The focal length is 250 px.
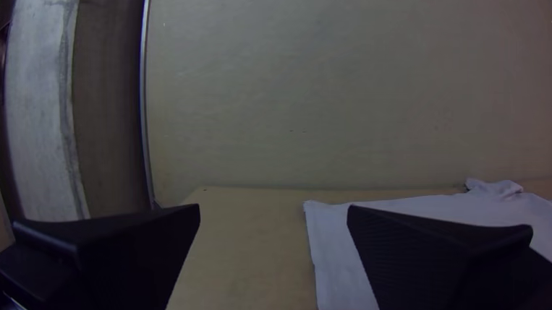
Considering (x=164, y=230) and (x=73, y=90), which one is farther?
(x=73, y=90)

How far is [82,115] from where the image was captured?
41.0 centimetres

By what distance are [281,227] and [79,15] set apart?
1.872ft

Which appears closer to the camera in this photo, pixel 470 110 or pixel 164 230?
pixel 164 230

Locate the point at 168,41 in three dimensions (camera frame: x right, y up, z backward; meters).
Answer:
(-0.267, 0.282, -0.537)

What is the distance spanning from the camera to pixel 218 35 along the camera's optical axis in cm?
52.5

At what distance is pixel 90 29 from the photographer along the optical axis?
14.75 inches

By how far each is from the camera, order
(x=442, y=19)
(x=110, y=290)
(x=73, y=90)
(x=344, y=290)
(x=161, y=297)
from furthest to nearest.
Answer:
(x=442, y=19)
(x=73, y=90)
(x=344, y=290)
(x=161, y=297)
(x=110, y=290)

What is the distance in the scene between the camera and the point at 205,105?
1.876ft

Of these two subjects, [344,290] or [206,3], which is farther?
[206,3]

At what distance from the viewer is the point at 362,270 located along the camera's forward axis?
0.870ft

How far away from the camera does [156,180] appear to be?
63.9cm

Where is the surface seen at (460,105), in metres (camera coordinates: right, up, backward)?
(0.472, 0.121, -0.503)

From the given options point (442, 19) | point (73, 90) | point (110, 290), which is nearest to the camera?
point (110, 290)

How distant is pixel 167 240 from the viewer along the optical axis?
0.07 metres

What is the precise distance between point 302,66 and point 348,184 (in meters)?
0.30

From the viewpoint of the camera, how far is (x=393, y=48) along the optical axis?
19.57 inches

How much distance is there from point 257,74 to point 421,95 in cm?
39.2

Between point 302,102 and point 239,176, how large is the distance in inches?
9.20

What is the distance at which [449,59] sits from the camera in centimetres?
48.1

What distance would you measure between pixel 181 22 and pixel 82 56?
10.14 inches

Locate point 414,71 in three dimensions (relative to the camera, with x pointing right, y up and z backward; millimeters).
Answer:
(327, 194, -503)

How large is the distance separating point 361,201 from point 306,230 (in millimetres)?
169
